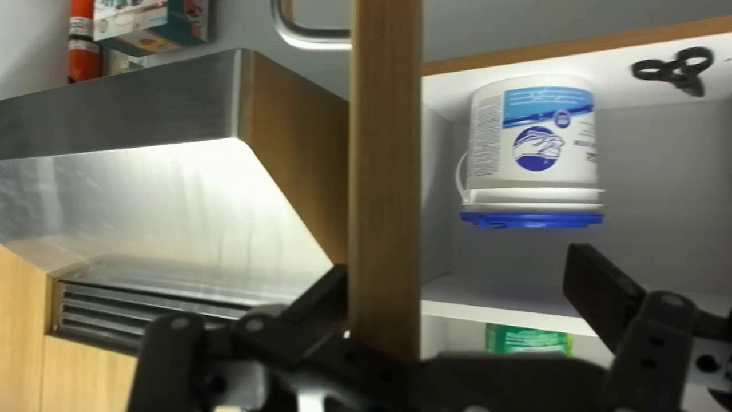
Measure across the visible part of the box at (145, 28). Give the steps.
Actual size ≈ 30.4 cm
Opposite edges: (94, 28), (207, 28)
Size in pixels = 207 − 94 = 113 px
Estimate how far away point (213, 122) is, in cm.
34.7
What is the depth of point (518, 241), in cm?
54.9
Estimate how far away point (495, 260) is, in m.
0.565
